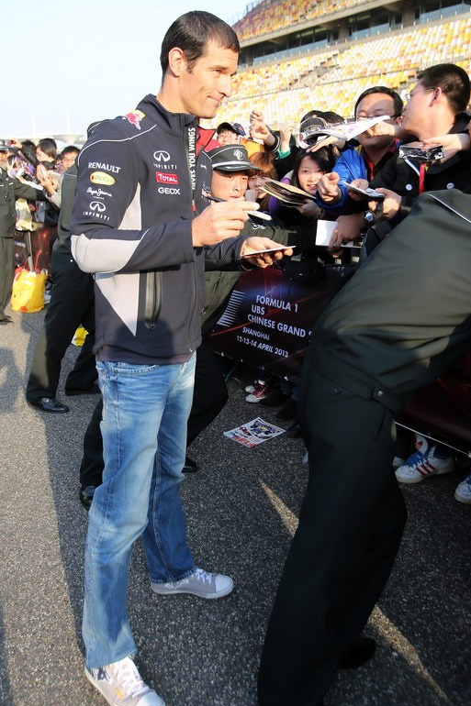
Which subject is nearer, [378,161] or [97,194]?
[97,194]

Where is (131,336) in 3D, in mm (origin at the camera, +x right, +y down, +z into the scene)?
(-329, -55, 1779)

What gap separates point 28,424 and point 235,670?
8.72 feet

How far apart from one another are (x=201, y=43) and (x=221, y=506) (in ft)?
7.52

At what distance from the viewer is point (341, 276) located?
314 centimetres

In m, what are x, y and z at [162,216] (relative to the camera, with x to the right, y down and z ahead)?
(-0.23, -0.43, 1.76)

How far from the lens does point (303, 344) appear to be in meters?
3.89

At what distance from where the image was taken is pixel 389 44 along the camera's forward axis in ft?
82.0

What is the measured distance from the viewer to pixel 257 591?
250cm

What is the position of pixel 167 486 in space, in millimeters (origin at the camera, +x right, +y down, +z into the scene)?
(-267, 516, 2245)

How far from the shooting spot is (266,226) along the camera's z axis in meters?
3.98

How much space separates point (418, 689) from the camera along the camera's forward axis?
2065 millimetres

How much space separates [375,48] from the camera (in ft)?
84.1

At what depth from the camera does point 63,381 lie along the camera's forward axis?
201 inches

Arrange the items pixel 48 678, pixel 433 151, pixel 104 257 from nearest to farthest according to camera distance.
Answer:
pixel 104 257 < pixel 48 678 < pixel 433 151

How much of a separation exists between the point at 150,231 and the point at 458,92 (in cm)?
243

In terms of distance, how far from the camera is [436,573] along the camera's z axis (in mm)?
2636

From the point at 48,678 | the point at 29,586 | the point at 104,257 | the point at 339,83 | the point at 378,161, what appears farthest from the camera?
the point at 339,83

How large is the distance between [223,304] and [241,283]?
0.54 metres

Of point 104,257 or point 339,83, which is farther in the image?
point 339,83

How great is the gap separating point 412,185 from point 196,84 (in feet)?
6.09

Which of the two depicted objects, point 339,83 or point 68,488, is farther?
point 339,83

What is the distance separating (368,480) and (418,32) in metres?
27.9
